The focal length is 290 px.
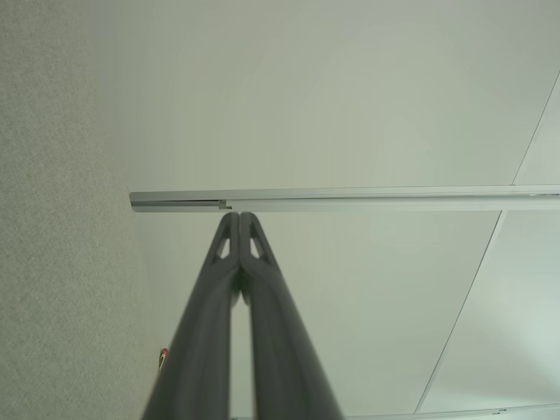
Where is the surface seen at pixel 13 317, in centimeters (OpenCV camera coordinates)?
(-18.1, 7.4, 17.3)

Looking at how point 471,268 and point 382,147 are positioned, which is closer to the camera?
point 382,147

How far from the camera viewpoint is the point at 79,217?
0.831 feet

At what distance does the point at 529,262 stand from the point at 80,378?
3.919 feet

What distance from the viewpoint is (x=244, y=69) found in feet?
1.99

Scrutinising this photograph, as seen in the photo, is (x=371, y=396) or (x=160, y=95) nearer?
(x=160, y=95)

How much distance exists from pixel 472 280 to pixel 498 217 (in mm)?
226

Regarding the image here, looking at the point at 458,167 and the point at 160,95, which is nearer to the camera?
the point at 160,95

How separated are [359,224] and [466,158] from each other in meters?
0.31

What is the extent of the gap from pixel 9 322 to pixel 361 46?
0.71 meters

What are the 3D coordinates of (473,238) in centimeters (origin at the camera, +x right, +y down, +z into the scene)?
(56.1, 8.1, 89.1)

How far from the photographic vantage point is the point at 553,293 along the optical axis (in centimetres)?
101.0

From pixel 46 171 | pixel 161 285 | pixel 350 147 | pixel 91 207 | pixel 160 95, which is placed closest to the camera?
pixel 46 171

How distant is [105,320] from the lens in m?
0.30

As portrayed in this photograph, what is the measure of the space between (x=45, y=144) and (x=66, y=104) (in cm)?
5.5

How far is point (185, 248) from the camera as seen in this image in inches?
31.80

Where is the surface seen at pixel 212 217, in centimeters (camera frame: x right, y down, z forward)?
(-18.4, 2.1, 76.9)

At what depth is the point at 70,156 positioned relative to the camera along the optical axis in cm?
24.3

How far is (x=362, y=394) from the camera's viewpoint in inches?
45.08

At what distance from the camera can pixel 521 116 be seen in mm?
731

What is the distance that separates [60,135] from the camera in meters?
0.23

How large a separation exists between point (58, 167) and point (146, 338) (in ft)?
1.02

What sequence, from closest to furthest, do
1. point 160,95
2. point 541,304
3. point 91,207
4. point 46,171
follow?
point 46,171 → point 91,207 → point 160,95 → point 541,304
